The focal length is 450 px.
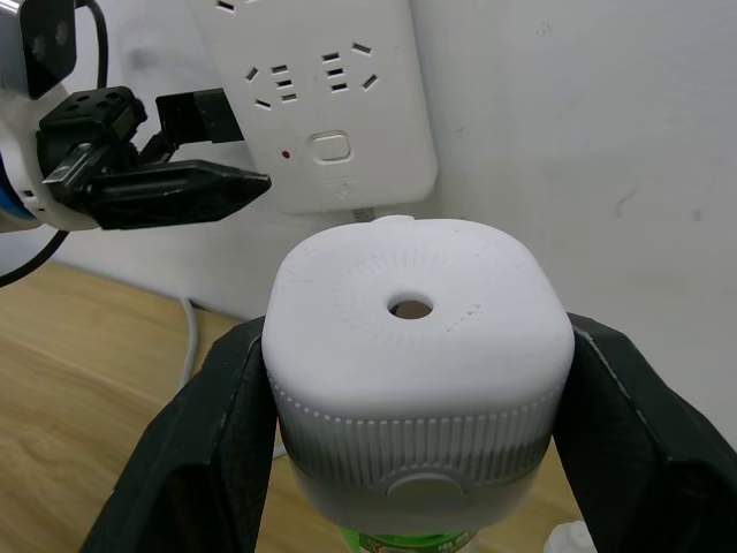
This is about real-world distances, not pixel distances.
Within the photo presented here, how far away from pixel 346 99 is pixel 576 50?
9.7cm

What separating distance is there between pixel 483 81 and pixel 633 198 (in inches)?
3.51

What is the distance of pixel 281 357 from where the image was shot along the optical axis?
72mm

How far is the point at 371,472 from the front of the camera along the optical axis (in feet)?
0.235

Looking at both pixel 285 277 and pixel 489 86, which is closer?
pixel 285 277

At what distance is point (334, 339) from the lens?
0.073 m

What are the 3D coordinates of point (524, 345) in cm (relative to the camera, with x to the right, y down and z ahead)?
(2.5, 1.0, 7.1)

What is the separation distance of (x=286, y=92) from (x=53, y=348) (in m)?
0.409

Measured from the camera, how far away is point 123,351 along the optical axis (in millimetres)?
435

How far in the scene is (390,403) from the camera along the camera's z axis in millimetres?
66

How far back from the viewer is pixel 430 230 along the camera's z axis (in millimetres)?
97

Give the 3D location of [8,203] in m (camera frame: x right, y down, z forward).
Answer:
(-0.163, -0.035, 0.201)

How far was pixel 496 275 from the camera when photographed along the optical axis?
84 mm

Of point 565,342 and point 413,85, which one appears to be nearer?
point 565,342

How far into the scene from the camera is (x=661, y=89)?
0.574 ft

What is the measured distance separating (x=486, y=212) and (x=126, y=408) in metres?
0.339

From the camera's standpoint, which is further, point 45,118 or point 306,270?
point 45,118

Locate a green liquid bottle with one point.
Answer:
[403, 539]
